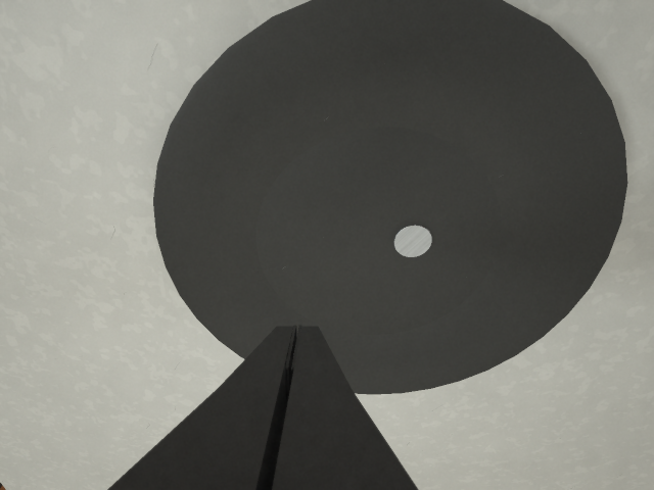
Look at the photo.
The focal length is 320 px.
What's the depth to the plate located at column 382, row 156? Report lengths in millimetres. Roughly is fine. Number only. 160
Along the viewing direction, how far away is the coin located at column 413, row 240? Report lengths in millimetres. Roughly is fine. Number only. 182
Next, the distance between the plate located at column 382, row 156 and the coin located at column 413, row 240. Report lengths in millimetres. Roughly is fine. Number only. 52
